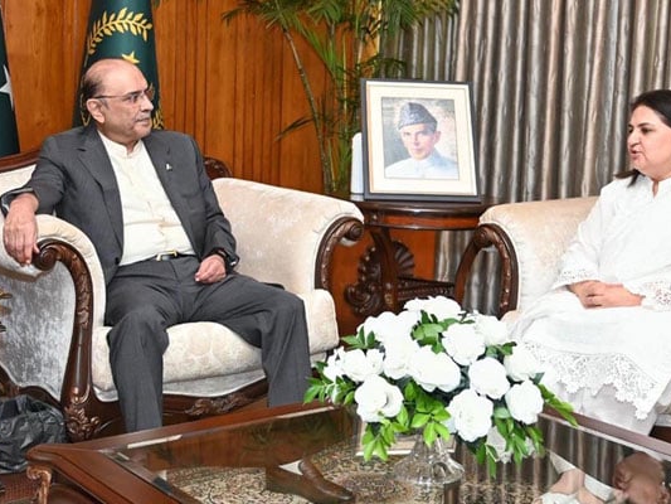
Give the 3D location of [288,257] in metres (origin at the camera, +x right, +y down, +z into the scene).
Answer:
(-0.16, 0.02, 3.88)

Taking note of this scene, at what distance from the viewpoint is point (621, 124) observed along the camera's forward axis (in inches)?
191

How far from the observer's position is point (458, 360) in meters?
2.13

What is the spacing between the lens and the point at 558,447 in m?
2.45

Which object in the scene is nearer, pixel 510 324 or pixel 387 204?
pixel 510 324

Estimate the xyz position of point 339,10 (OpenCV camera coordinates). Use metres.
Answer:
(0.02, -1.08, 5.13)

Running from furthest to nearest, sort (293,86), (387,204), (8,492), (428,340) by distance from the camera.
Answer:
(293,86) → (387,204) → (8,492) → (428,340)

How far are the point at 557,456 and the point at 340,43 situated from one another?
12.6 ft

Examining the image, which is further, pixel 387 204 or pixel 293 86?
pixel 293 86

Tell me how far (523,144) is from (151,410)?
2.65 meters

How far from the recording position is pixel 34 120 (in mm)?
4972

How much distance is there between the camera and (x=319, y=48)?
5.36 meters

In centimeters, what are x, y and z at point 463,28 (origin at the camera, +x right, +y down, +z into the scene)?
(61, -107, 544)

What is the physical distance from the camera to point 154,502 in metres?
2.07

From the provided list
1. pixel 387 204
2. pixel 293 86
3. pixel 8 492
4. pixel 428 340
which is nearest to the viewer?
pixel 428 340

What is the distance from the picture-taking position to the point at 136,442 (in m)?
2.38

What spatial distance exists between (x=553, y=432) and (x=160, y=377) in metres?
1.25

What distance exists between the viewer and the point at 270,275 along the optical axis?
3.98 meters

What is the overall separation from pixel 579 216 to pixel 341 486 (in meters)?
2.12

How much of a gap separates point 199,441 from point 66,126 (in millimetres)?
2971

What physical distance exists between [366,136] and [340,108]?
1.06m

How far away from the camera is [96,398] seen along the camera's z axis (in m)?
3.36

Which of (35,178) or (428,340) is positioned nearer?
(428,340)
